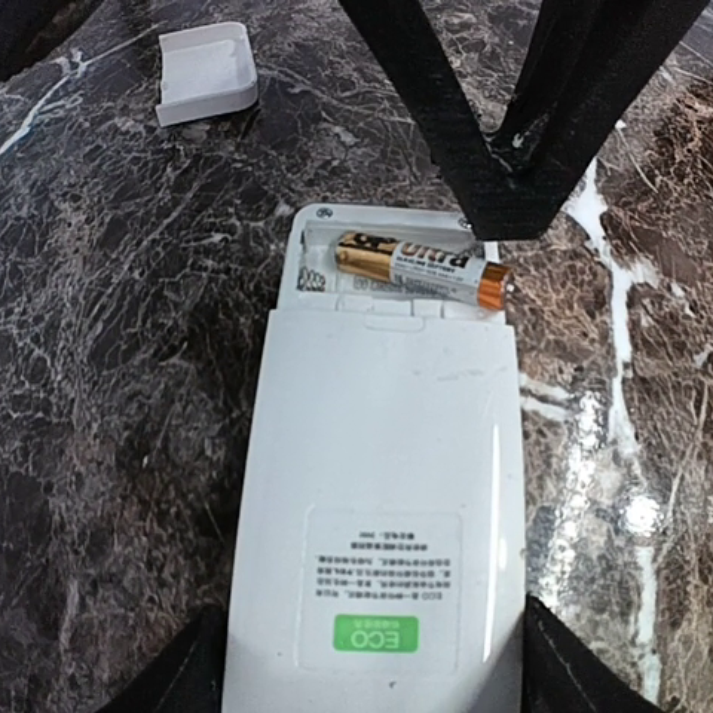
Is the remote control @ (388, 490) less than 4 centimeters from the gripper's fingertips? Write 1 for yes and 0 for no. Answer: 1
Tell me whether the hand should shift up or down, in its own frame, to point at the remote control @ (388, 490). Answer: up
